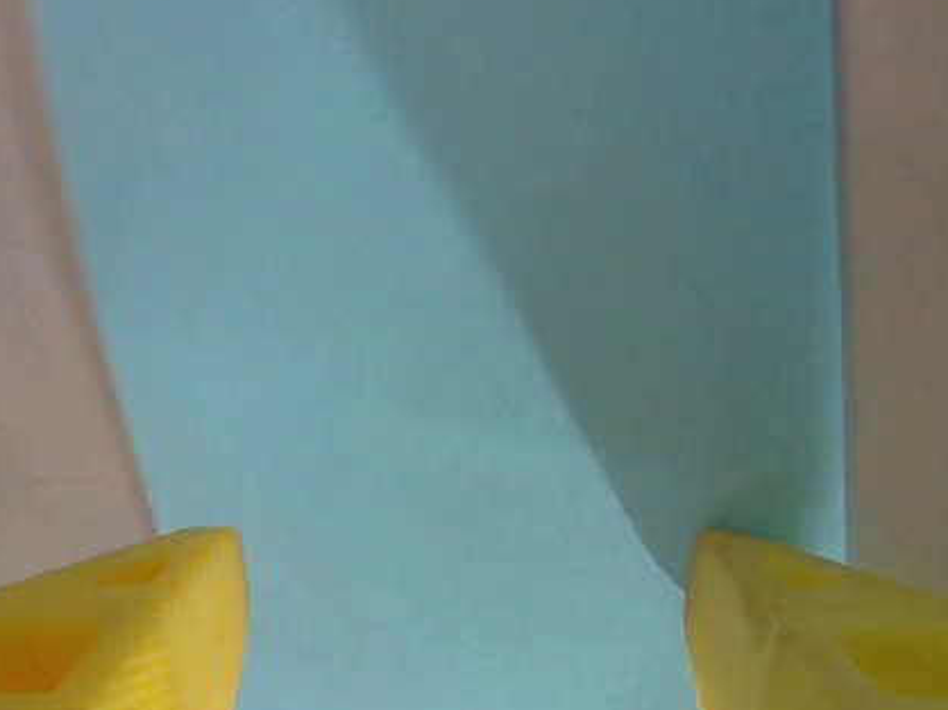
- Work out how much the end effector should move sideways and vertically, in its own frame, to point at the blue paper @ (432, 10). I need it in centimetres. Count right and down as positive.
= (-0.4, -5.3)
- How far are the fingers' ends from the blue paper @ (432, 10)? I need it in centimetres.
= 5.9
